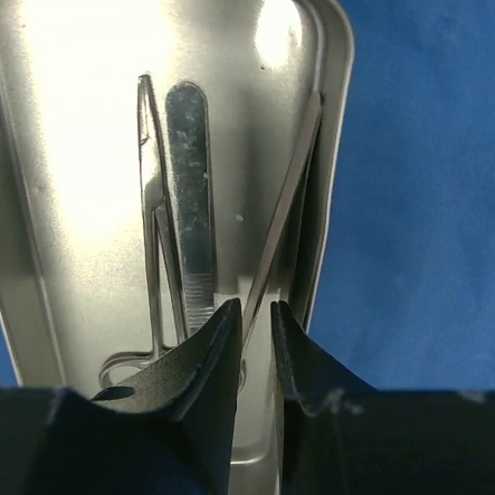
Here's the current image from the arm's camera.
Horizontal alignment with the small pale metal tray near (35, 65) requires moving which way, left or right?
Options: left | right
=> left
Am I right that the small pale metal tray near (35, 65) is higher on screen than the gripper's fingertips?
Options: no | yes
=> yes
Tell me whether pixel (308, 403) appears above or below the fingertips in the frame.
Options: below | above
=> below
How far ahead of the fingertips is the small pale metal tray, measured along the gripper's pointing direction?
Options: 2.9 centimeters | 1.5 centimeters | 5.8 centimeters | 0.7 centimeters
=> 2.9 centimeters
